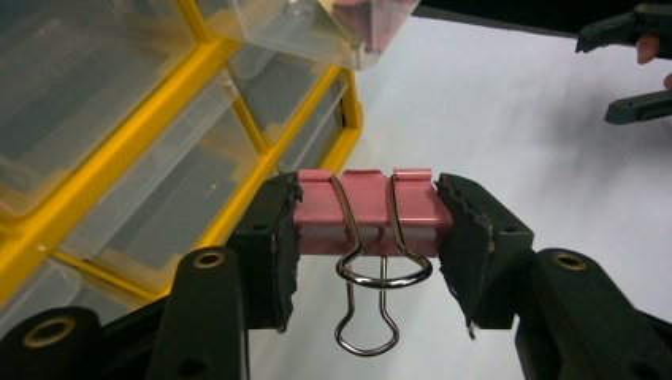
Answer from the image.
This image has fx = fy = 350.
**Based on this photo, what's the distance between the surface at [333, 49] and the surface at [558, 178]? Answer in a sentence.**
Measured point to point, the surface at [333, 49] and the surface at [558, 178] are 0.305 m apart.

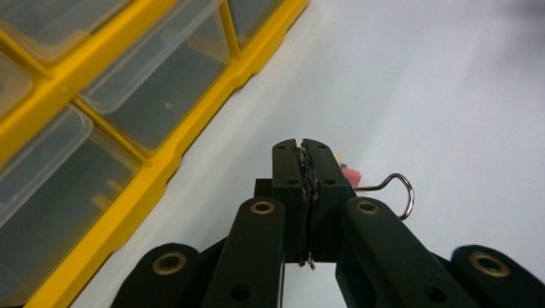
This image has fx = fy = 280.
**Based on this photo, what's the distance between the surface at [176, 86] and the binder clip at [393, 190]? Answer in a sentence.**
Measured point to point, the surface at [176, 86] and the binder clip at [393, 190] are 0.180 m apart.

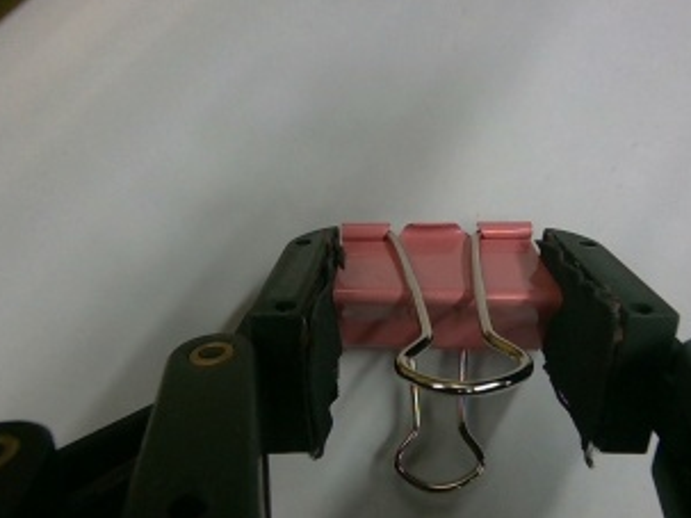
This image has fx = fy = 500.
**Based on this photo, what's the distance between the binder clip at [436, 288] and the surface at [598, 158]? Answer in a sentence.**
Measured point to point, the binder clip at [436, 288] and the surface at [598, 158] are 0.074 m apart.

